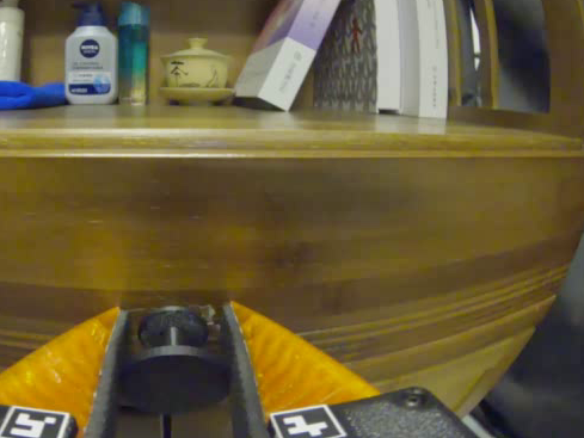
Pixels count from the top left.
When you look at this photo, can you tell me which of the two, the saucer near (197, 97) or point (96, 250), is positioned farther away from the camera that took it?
The more distant is the saucer near (197, 97).
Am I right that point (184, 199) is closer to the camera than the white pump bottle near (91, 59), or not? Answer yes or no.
Yes.
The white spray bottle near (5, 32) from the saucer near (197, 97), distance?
Around 10.0 in, point to point.
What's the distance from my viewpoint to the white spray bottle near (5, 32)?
11.7 in or so.
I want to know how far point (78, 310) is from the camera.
It's about 5.1 in away.
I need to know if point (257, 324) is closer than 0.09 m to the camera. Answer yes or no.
No.
